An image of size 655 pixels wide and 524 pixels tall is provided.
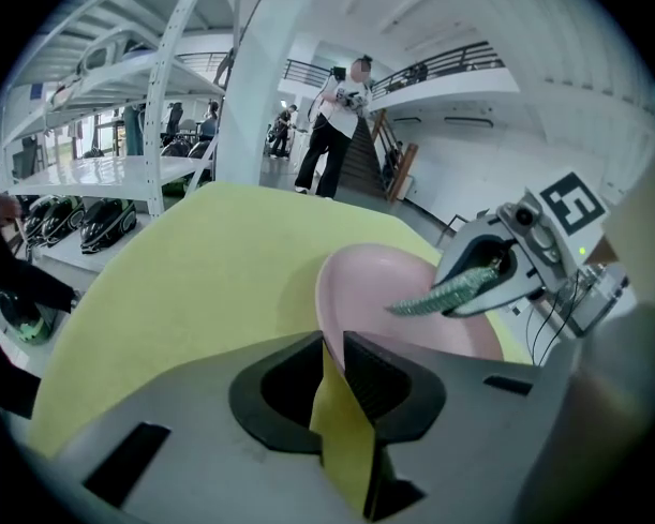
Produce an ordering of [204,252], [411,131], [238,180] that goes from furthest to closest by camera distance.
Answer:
[411,131]
[238,180]
[204,252]

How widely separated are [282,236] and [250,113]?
0.814 meters

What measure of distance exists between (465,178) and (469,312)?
3.996 m

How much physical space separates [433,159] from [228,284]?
4732 millimetres

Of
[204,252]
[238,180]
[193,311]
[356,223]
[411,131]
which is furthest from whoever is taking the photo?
[411,131]

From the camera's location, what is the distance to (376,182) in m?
3.210

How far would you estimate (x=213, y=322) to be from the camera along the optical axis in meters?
0.127

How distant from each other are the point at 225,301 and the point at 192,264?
0.231 ft

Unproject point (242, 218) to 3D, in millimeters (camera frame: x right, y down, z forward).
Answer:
(-154, -79, 270)

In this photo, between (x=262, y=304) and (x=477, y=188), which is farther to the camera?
(x=477, y=188)

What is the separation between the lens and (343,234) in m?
0.341

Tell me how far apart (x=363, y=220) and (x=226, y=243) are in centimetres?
35.7

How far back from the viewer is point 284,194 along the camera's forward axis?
0.425 m

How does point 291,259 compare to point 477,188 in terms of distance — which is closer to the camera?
point 291,259

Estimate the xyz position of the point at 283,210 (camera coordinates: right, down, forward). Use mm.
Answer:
(-98, -113, 342)

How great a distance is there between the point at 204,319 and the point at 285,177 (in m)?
2.658

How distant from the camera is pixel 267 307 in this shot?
0.160 meters

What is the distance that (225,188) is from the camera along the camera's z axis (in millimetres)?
350

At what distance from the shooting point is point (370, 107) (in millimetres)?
3737

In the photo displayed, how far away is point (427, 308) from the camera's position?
5.13 inches

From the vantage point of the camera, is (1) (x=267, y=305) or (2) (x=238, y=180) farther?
(2) (x=238, y=180)

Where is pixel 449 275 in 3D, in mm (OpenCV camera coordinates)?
(128, 16, 146)

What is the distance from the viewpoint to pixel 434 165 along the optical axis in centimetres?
310.8
